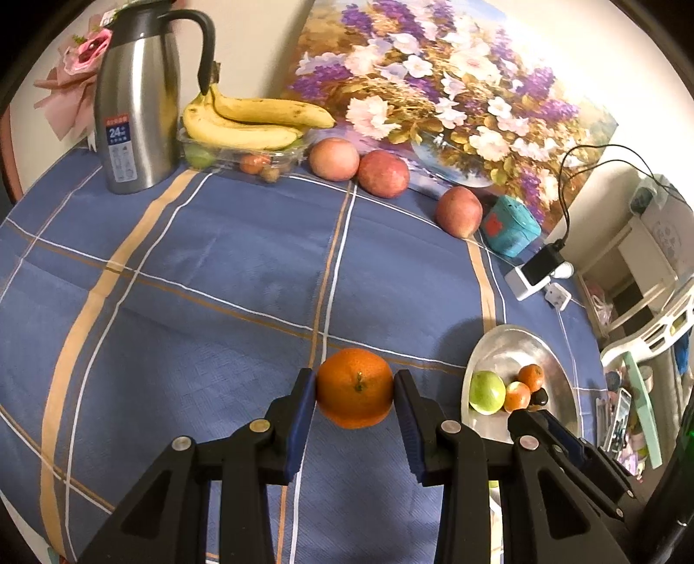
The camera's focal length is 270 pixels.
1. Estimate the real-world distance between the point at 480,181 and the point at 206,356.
47.9 cm
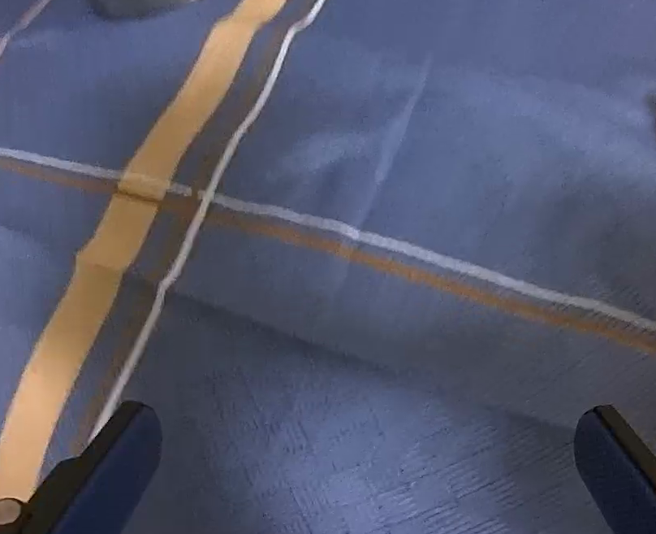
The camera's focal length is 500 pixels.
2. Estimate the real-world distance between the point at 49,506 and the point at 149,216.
13.9 cm
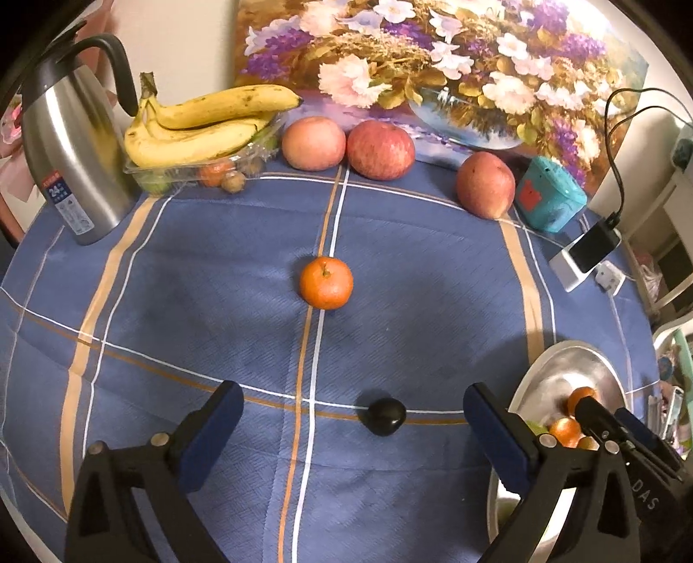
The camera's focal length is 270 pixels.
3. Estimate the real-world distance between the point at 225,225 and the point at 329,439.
20.8 cm
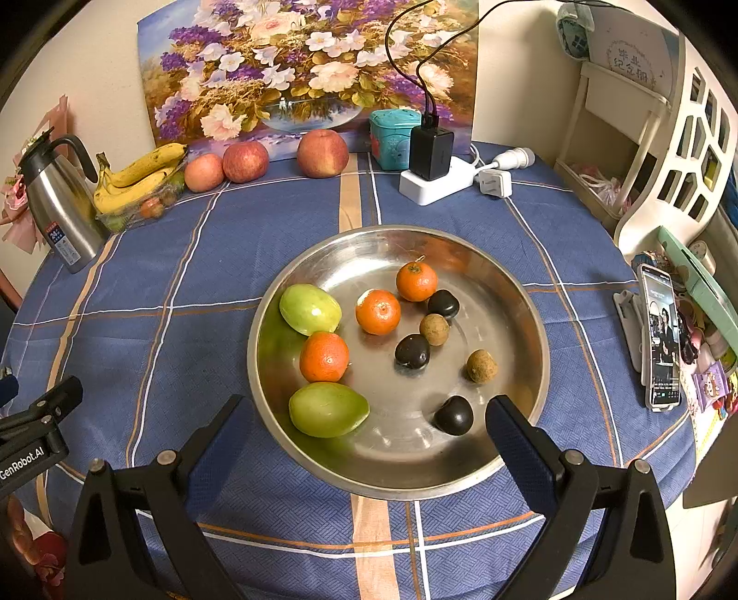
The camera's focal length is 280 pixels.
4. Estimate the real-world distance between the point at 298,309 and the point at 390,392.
9.3 cm
